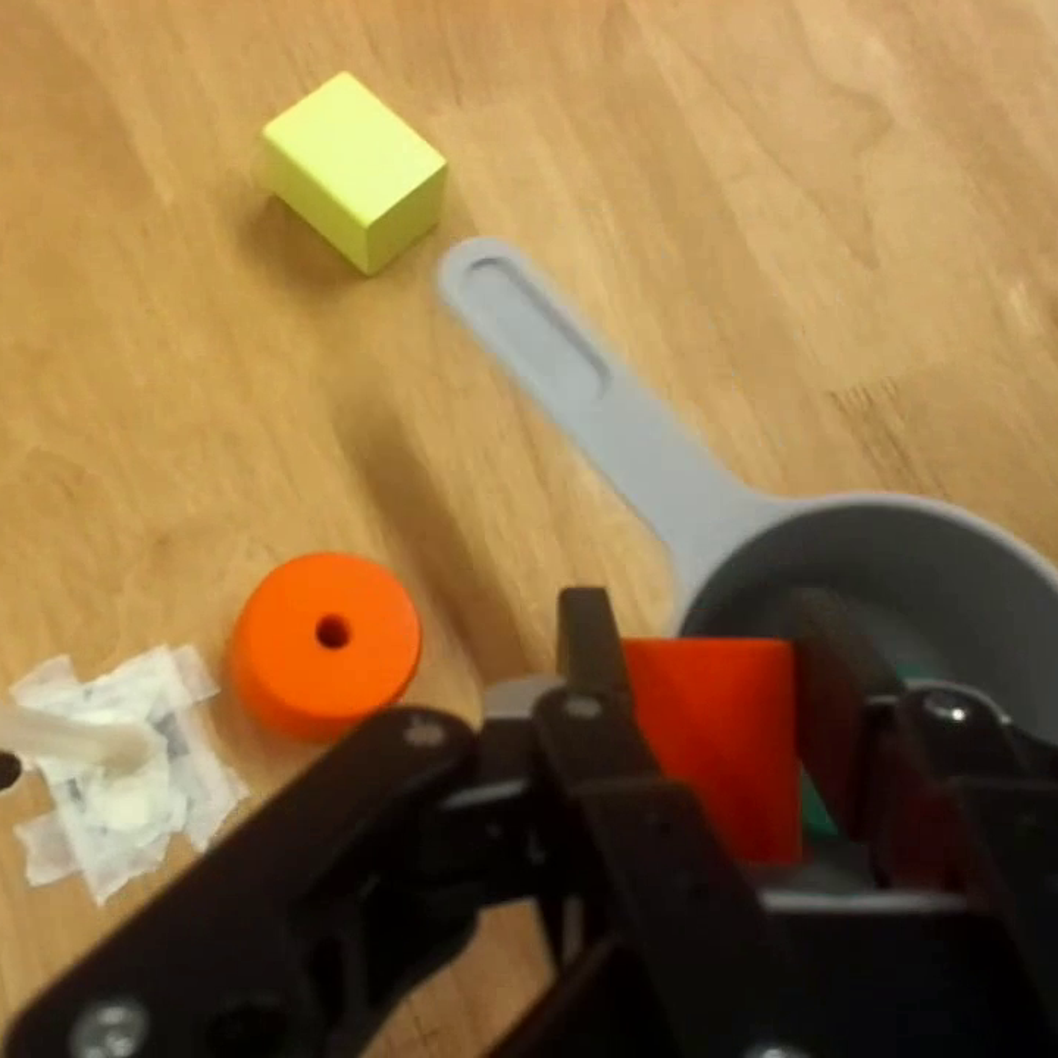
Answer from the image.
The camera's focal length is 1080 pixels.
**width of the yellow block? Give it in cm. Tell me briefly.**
About 4.4 centimetres across.

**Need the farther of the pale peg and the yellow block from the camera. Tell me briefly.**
That's the yellow block.

